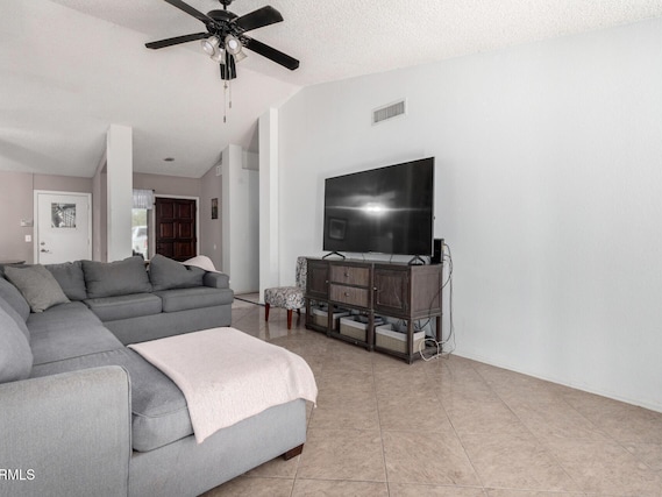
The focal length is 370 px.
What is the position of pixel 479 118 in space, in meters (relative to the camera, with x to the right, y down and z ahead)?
(1.28, -1.12, 3.21)

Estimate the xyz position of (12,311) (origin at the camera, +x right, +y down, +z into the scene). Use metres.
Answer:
(-1.84, 0.36, 2.11)

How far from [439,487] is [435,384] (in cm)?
116

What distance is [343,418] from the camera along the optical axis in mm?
2209

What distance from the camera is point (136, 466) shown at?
1270 millimetres

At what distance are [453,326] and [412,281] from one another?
2.28ft

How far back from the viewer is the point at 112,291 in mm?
3645

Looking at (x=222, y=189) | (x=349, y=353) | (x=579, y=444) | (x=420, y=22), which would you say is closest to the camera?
(x=579, y=444)

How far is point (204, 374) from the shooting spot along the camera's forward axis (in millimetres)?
1559

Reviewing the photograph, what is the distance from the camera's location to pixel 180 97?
194 inches

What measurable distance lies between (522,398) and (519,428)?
0.46 meters

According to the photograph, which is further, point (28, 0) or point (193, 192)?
point (193, 192)

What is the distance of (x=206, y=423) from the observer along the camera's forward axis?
1.40m

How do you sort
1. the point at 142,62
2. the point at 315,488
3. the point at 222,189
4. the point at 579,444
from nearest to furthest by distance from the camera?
the point at 315,488
the point at 579,444
the point at 142,62
the point at 222,189

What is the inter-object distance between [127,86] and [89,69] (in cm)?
46

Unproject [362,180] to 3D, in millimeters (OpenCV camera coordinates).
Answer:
(326, -708, 3885)

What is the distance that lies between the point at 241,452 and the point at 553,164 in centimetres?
279

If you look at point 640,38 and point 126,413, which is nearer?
point 126,413

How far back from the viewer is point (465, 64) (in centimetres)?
329

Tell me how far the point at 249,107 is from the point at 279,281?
8.61 ft

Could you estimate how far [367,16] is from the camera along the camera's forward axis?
113 inches

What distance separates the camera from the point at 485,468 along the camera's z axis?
5.76 ft

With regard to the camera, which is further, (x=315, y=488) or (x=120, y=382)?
(x=315, y=488)
